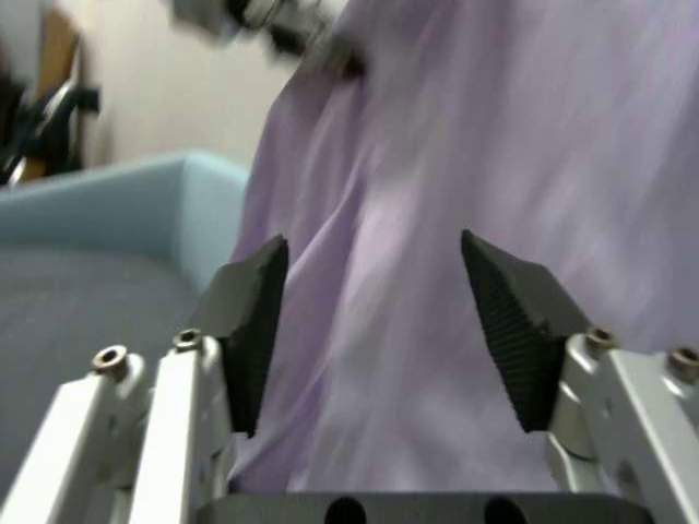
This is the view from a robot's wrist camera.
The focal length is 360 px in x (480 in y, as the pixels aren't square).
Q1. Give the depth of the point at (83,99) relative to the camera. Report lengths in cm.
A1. The camera is 144.7 cm from the point at (83,99).

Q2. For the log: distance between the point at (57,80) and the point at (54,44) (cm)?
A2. roughly 11.0 cm

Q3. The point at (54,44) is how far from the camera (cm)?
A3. The point at (54,44) sits about 149.6 cm away.

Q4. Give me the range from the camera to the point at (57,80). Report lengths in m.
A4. The camera is 1.516 m from the point at (57,80).

